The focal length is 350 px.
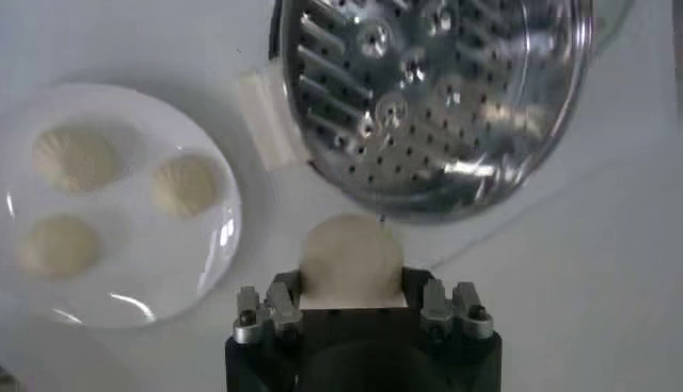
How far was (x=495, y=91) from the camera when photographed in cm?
40.2

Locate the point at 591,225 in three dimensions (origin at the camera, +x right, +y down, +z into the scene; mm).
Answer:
(497, 46, 698)

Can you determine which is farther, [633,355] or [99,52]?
[633,355]

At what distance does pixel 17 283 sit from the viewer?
0.445 m

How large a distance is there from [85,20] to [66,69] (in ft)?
0.199

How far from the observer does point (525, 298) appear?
692 millimetres

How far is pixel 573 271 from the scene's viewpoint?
0.716 metres

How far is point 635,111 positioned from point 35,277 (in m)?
1.007

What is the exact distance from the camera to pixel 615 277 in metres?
0.761

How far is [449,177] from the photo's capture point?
0.406 meters

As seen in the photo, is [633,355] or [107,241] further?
[633,355]

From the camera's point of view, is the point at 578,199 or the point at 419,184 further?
the point at 578,199

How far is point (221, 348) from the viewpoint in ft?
1.836

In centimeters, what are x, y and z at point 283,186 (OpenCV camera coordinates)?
(-8.9, -2.3, 51.8)

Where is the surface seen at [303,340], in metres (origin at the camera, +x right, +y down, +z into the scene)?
(-0.017, 0.058, 0.147)

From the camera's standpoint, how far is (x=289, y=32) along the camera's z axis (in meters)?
0.317

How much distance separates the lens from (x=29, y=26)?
0.387m

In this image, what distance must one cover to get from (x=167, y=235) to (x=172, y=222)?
2.2cm

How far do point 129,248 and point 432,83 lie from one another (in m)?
0.446

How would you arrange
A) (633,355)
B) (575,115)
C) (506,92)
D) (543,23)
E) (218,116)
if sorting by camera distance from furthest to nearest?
(633,355) > (575,115) > (218,116) > (506,92) > (543,23)

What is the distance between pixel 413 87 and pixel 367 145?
0.078 m

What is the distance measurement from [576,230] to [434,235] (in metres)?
0.312

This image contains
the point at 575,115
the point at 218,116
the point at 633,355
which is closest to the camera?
the point at 218,116
